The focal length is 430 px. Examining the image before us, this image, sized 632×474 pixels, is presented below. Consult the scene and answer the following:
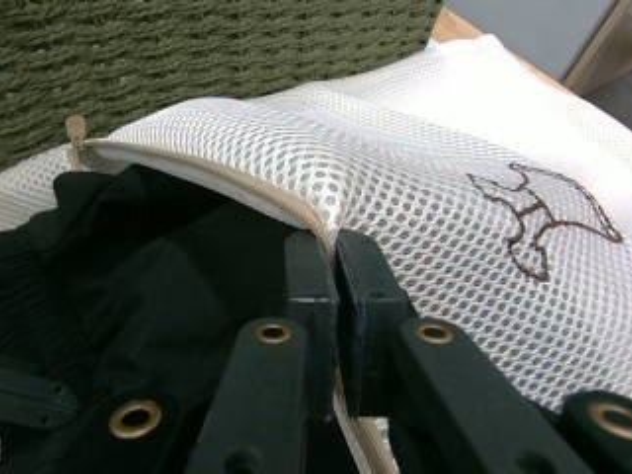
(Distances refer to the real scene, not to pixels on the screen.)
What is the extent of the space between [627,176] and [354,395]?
1.109 ft

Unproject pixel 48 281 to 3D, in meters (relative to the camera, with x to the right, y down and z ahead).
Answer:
(-0.115, 0.019, 0.177)

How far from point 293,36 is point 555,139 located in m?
0.214

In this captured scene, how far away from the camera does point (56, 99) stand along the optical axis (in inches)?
8.33

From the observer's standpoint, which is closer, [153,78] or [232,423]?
[232,423]

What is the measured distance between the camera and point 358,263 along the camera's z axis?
0.090 meters

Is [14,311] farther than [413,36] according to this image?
No

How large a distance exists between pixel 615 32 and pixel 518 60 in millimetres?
1060

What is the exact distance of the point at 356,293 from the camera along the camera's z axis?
80 mm

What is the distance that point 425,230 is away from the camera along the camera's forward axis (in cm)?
13.0

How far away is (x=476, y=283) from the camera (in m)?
0.132

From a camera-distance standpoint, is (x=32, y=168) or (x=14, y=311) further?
(x=32, y=168)

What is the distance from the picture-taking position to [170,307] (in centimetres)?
17.1

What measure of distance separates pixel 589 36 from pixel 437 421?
147.4 centimetres

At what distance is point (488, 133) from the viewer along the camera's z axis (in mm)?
330

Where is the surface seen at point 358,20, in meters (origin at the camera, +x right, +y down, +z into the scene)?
(0.029, -0.152, 0.303)

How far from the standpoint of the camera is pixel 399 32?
0.339 m
